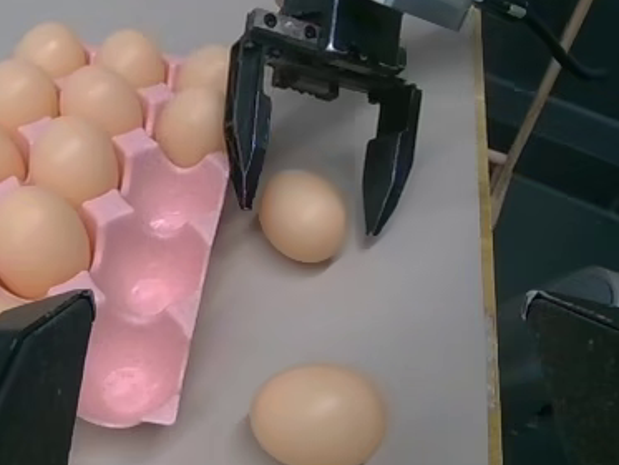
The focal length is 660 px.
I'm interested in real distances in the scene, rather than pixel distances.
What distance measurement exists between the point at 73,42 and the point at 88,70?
4.8 centimetres

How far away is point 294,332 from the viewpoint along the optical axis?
0.275 metres

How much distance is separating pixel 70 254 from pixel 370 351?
0.128m

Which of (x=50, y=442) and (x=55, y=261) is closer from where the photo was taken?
(x=50, y=442)

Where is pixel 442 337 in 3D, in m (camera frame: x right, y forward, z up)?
(0.057, 0.285, -0.046)

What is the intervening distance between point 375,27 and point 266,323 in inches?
5.44

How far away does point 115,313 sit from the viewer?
0.795ft

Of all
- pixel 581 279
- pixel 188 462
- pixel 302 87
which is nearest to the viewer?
pixel 188 462

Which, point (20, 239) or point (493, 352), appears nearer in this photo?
point (20, 239)

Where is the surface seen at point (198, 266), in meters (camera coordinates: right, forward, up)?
(-0.044, 0.257, -0.014)

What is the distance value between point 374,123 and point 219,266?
0.143 metres

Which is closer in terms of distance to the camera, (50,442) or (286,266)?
(50,442)

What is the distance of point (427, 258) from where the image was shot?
31.7 cm

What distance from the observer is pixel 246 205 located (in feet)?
0.948

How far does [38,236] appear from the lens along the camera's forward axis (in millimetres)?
238

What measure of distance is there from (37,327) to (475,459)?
20.7 cm

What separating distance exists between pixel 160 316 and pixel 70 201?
2.66 inches

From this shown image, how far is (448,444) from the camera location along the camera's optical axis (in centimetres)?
24.8

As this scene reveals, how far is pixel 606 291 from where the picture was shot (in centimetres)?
45.8

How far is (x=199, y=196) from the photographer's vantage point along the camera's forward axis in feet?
0.983

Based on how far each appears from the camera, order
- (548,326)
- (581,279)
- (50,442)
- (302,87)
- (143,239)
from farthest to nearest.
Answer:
1. (581,279)
2. (302,87)
3. (143,239)
4. (548,326)
5. (50,442)

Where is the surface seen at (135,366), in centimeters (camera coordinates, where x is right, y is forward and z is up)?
(-6.6, 24.1, -5.1)

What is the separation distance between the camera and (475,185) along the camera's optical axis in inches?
14.22
